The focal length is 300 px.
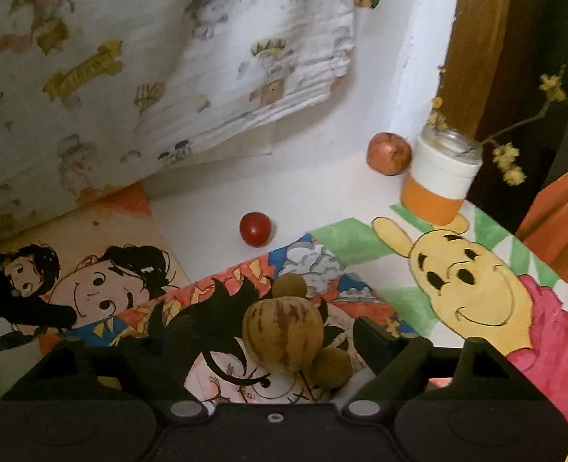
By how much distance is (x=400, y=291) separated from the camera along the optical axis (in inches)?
10.10

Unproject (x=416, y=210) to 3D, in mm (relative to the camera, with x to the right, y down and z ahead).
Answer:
(162, -27, 348)

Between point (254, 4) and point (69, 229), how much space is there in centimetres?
28.9

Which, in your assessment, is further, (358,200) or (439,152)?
(358,200)

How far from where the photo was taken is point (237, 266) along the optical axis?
25.9 cm

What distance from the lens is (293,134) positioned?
0.380 m

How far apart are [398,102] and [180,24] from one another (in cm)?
35.6

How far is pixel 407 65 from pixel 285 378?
17.96 inches

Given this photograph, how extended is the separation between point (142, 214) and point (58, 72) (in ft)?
0.560

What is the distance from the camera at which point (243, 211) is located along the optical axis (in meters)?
0.321

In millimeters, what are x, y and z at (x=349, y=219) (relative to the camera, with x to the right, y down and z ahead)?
(73, -13, 331)

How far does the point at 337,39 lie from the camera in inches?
11.25

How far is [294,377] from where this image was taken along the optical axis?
0.188 metres

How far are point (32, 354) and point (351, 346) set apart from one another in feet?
0.816

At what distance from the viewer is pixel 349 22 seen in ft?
0.910

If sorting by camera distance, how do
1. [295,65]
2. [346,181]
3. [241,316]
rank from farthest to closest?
[346,181] → [295,65] → [241,316]

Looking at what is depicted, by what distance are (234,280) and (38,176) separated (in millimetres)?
207

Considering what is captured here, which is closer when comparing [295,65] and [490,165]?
[295,65]

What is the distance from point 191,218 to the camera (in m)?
0.302

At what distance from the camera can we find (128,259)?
0.823ft

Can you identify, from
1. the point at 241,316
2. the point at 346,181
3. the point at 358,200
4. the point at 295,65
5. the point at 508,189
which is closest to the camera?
the point at 241,316

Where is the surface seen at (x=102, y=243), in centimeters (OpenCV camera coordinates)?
(-17.7, 1.0, 25.9)

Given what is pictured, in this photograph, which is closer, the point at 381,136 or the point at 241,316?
the point at 241,316
